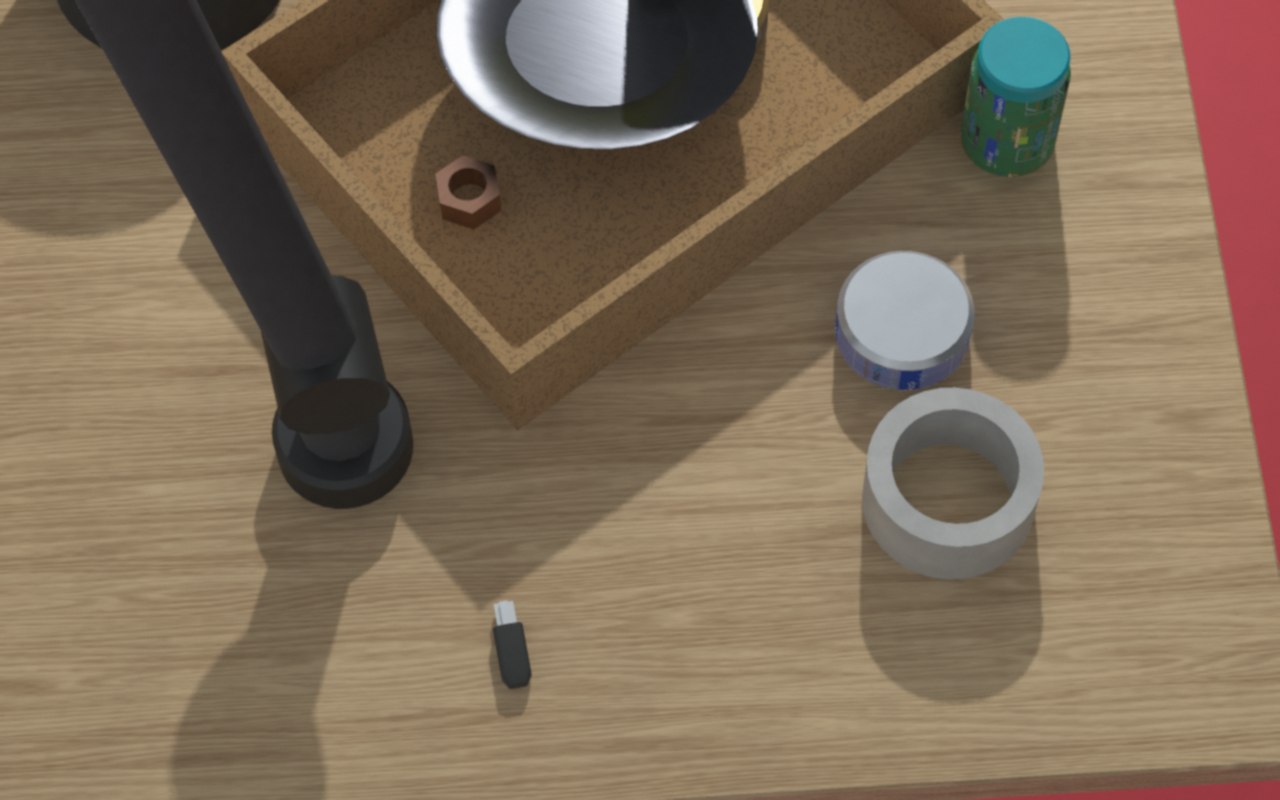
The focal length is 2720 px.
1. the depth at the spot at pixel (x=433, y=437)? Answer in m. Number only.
1.68
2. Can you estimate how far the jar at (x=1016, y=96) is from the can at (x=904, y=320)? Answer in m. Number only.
0.16
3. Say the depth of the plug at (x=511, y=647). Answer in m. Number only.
1.60
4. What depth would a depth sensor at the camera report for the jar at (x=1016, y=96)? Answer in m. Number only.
1.68
